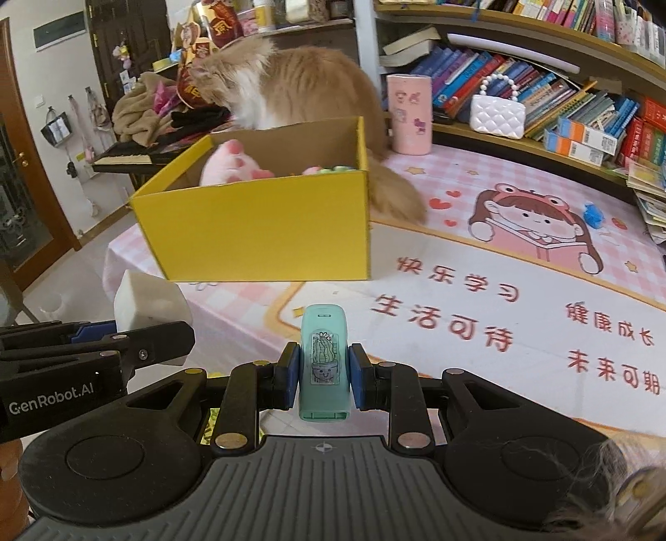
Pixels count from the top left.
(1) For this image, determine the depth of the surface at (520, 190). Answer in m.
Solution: 0.442 m.
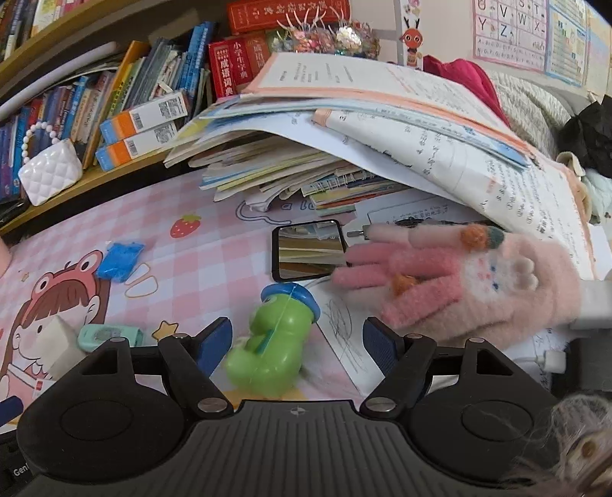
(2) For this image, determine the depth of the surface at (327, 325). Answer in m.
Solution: 0.202 m.
